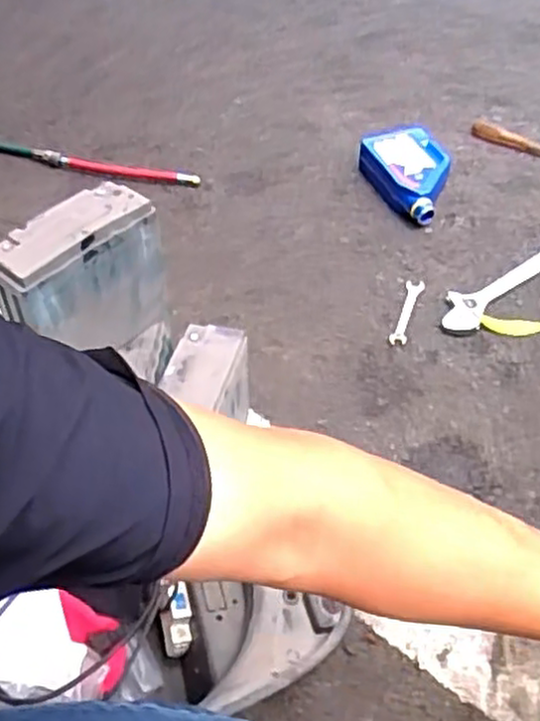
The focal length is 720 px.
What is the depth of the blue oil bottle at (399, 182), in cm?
129.4
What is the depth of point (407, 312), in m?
1.102
